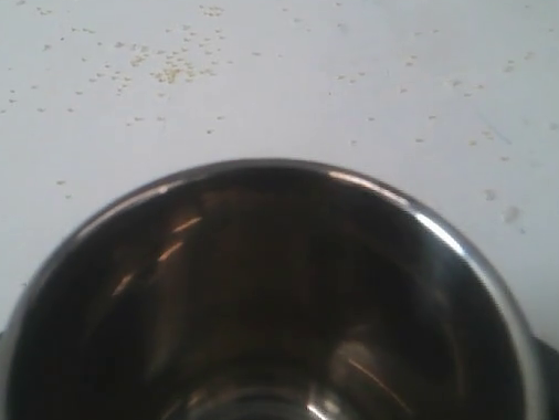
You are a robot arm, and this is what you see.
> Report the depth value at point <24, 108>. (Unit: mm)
about 215 mm
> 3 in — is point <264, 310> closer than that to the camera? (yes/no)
no
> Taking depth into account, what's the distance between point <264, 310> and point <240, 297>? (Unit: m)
about 0.010 m
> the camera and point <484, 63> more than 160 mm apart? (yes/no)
yes
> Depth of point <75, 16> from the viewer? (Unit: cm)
about 25.2 cm
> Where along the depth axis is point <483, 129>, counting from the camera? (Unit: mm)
about 192 mm
